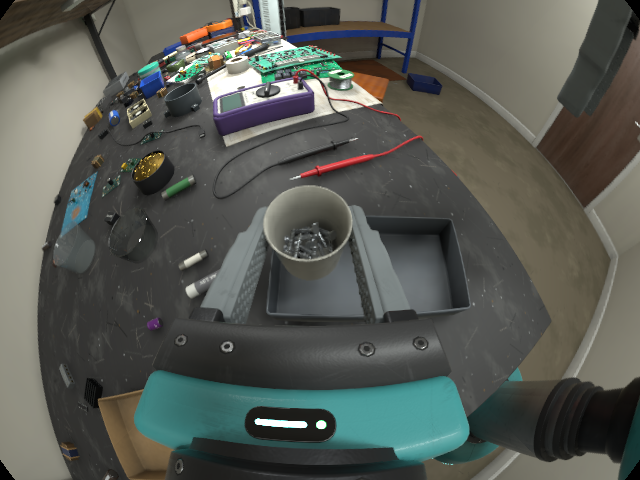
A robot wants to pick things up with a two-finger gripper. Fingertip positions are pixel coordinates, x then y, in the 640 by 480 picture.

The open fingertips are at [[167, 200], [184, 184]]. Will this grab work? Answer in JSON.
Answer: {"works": false, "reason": "too_narrow"}

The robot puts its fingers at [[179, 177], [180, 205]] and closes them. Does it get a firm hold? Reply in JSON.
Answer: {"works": true}

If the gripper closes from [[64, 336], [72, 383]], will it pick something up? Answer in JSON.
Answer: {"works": false, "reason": "finger_hits_object"}

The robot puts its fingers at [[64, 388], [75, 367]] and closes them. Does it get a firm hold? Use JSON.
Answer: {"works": true}

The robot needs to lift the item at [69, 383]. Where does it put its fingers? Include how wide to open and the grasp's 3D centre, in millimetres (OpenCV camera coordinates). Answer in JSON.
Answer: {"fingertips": [[64, 352], [75, 400]], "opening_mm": 76, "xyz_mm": [-370, 201, 154]}

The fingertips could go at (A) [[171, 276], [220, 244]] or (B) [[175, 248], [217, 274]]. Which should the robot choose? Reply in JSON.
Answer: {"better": "A", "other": "blocked"}

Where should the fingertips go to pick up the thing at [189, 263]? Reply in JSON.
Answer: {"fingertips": [[192, 251], [198, 272]]}

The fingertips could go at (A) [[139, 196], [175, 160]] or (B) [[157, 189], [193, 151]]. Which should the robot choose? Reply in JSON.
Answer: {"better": "A", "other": "slips"}

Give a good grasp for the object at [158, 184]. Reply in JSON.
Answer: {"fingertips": [[134, 193], [175, 157]]}

